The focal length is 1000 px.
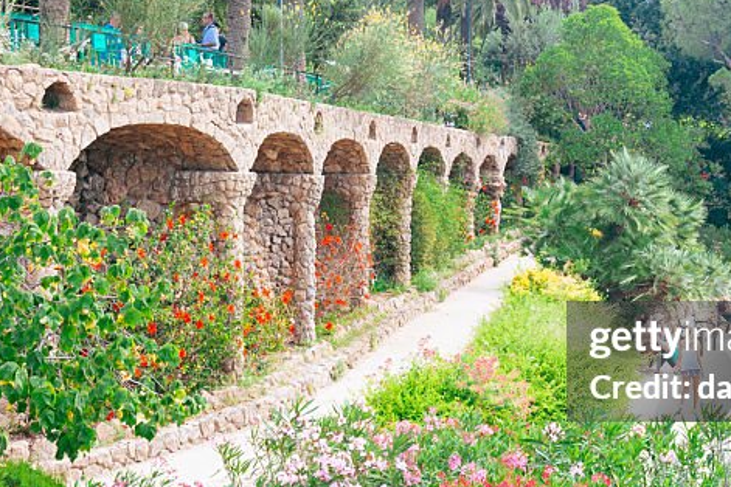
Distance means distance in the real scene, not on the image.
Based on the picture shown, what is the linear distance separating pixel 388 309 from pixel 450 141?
800 centimetres

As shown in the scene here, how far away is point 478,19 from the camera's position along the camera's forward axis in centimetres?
4149

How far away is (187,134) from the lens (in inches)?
464

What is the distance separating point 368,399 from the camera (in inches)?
396

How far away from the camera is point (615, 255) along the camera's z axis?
43.9 feet

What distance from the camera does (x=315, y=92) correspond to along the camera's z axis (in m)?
16.2

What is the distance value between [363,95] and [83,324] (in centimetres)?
1491

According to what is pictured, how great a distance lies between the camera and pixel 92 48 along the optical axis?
11631 millimetres

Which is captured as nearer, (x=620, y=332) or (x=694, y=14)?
(x=620, y=332)

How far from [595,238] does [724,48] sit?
2008 centimetres

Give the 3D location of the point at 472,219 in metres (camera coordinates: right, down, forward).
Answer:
(3.03, -0.69, 27.99)

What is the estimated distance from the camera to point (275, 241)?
15.4 metres

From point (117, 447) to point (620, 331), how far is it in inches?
263

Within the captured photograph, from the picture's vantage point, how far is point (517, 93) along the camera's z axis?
33.2 meters

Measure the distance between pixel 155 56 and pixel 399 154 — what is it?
27.3ft

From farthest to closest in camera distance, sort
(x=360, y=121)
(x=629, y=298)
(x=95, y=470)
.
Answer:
1. (x=360, y=121)
2. (x=629, y=298)
3. (x=95, y=470)

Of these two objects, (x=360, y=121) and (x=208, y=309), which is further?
(x=360, y=121)

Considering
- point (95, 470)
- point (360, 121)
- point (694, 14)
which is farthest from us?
point (694, 14)

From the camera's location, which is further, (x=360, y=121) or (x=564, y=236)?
(x=360, y=121)

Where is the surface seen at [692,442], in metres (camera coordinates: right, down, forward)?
(2.44, 1.48, 7.42)

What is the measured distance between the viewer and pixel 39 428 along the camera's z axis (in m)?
5.09

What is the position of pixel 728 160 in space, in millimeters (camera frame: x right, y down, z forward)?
(12882, -2945, 34700)

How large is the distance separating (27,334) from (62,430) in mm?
527
